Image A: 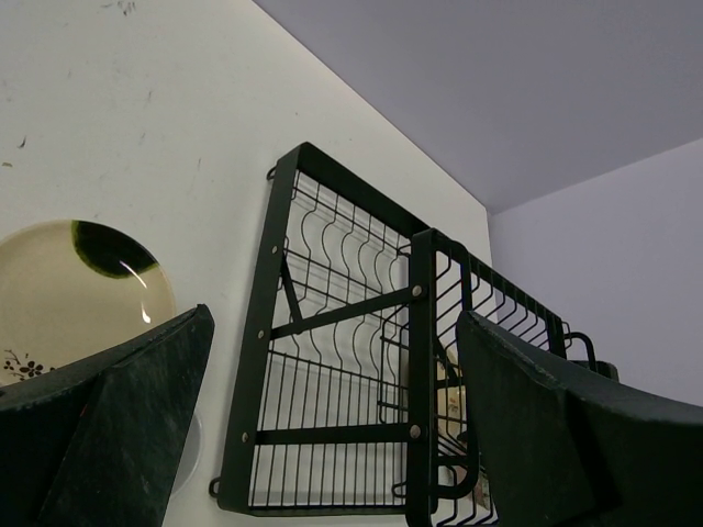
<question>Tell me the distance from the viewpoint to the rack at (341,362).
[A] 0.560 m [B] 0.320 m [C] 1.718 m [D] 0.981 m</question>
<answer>[A] 0.560 m</answer>
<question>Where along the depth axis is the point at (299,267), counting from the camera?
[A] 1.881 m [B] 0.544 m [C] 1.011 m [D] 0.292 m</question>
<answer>[B] 0.544 m</answer>
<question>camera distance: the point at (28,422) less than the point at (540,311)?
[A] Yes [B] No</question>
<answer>[A] Yes</answer>
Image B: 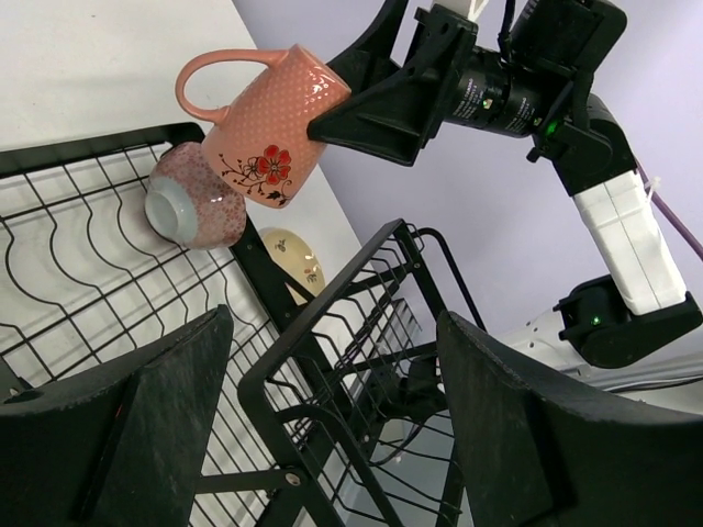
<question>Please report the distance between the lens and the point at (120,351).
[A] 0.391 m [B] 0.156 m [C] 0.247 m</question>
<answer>[A] 0.391 m</answer>
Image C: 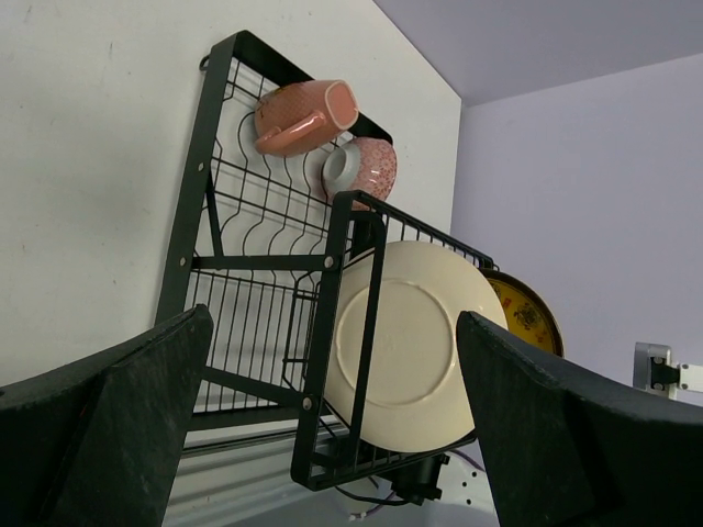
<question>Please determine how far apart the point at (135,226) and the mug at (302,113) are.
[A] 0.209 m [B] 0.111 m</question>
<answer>[A] 0.209 m</answer>
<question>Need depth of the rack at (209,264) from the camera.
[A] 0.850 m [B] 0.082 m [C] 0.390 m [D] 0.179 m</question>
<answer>[C] 0.390 m</answer>
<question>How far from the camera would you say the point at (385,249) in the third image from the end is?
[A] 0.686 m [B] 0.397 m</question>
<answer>[A] 0.686 m</answer>
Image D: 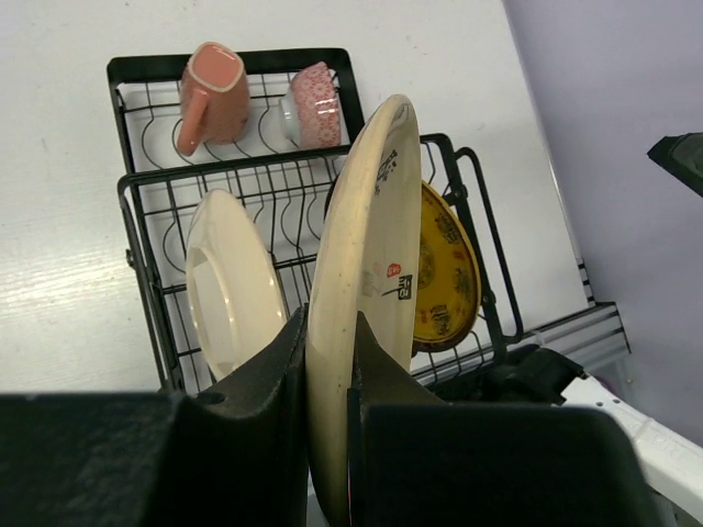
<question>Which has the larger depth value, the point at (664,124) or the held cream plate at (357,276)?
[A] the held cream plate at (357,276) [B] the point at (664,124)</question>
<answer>[B] the point at (664,124)</answer>
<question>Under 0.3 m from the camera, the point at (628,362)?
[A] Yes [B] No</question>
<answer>[B] No</answer>
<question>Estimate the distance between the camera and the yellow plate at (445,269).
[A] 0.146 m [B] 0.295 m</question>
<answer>[B] 0.295 m</answer>
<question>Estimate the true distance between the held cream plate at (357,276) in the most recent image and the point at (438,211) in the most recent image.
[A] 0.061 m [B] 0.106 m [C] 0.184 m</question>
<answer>[C] 0.184 m</answer>
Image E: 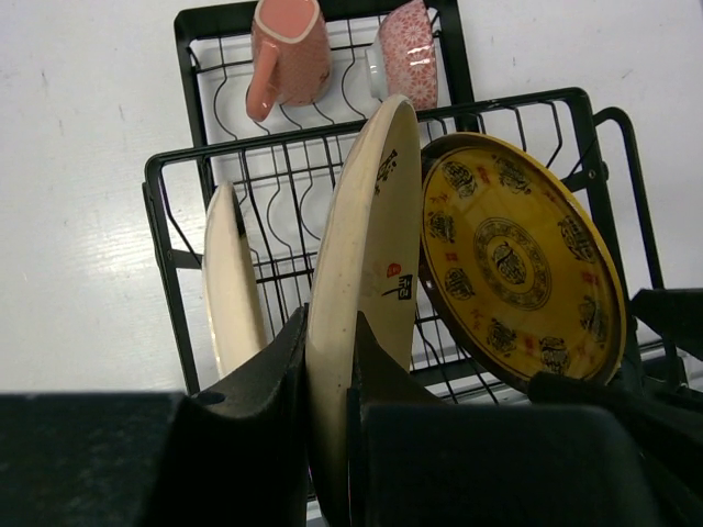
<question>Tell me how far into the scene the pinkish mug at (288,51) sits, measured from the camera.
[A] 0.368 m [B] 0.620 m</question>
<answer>[A] 0.368 m</answer>
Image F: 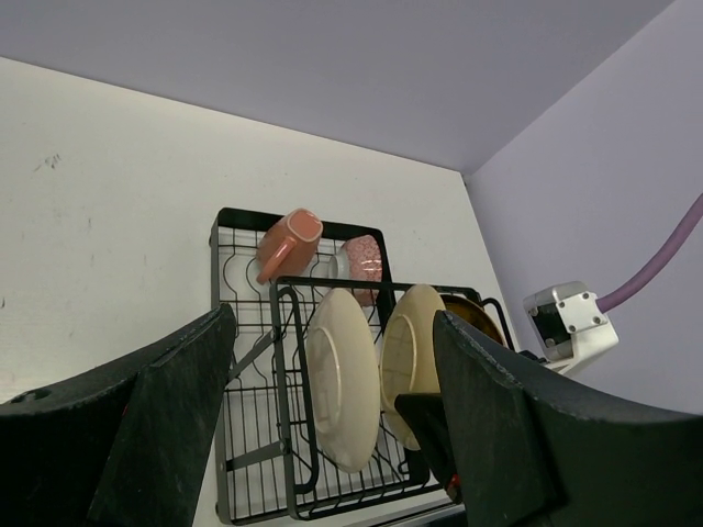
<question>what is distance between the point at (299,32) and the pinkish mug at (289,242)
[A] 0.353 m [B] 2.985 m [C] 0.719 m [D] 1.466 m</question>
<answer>[A] 0.353 m</answer>
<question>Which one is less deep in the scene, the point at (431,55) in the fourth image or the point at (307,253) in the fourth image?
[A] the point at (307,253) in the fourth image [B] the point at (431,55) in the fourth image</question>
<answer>[A] the point at (307,253) in the fourth image</answer>
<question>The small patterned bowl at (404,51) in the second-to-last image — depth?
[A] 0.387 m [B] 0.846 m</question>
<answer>[A] 0.387 m</answer>
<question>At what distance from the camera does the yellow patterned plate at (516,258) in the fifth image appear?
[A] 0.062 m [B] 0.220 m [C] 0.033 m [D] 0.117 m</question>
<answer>[B] 0.220 m</answer>
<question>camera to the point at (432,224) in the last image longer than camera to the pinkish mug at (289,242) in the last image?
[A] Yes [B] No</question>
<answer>[A] Yes</answer>
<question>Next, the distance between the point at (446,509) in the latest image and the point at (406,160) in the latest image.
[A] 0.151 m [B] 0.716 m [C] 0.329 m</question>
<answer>[B] 0.716 m</answer>
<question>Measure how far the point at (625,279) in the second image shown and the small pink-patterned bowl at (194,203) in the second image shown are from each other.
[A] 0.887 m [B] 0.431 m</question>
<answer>[B] 0.431 m</answer>
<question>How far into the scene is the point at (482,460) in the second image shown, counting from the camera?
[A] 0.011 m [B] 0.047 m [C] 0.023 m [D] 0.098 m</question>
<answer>[D] 0.098 m</answer>
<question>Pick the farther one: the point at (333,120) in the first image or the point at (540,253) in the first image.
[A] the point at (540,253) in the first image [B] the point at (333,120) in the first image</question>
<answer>[A] the point at (540,253) in the first image</answer>
